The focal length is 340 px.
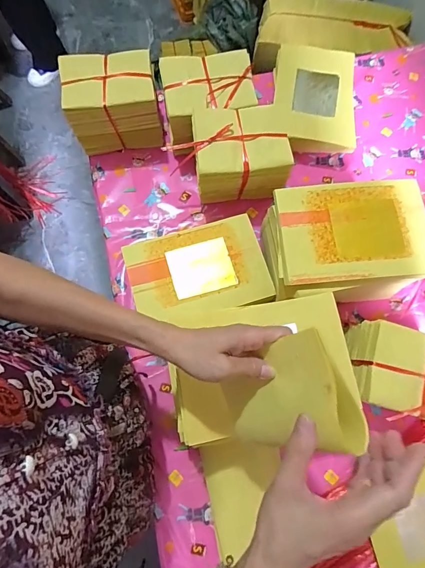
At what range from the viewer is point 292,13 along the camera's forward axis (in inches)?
40.43

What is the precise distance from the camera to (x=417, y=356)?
499 mm

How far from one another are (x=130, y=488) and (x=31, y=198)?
1.42m

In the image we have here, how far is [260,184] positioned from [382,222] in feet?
0.74

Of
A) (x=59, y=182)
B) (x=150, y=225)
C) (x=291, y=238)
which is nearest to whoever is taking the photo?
(x=291, y=238)

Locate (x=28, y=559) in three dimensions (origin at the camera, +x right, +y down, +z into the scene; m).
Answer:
(-0.105, 0.157, 0.196)

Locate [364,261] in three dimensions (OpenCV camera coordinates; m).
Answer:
(0.225, -0.034, 0.510)

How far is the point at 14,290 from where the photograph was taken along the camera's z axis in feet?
1.10

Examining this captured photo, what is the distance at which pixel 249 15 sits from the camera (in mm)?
1250

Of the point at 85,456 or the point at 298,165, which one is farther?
the point at 298,165

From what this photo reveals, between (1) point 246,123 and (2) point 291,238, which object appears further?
(1) point 246,123

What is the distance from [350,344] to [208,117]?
47.3cm

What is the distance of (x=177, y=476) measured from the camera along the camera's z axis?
1.848ft

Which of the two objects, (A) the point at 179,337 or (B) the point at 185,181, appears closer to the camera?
(A) the point at 179,337

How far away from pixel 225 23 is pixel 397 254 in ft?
4.04

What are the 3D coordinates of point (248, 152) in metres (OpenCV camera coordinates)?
(0.062, -0.225, 0.587)

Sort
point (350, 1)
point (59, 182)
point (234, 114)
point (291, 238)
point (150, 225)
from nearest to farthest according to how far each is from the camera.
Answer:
point (291, 238) → point (234, 114) → point (150, 225) → point (350, 1) → point (59, 182)

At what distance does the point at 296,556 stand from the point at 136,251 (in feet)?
1.54

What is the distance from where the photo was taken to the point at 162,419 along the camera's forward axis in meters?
0.58

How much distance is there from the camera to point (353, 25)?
3.388 feet

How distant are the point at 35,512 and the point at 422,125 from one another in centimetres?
93.5

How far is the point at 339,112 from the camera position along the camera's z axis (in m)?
0.69

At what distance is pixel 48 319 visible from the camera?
1.152 ft
